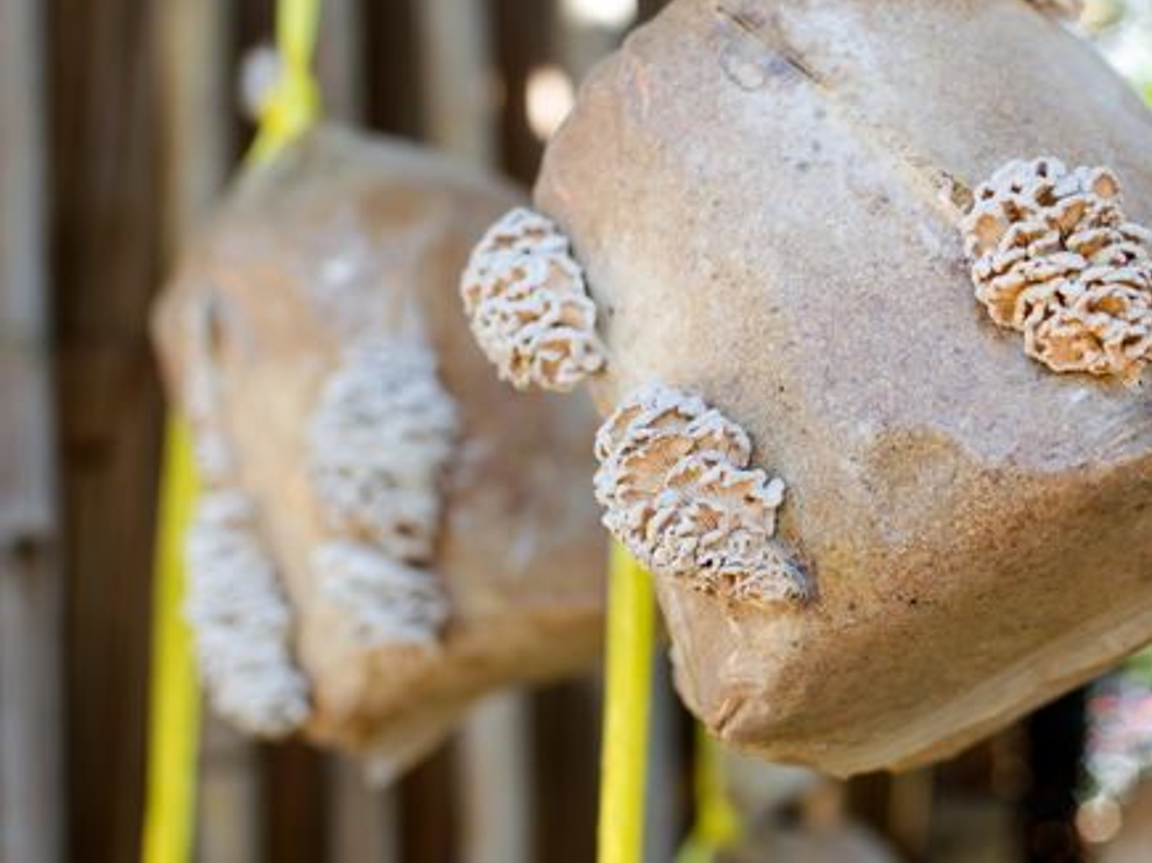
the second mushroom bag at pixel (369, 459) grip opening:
0.107m
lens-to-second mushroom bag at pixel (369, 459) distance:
0.763m
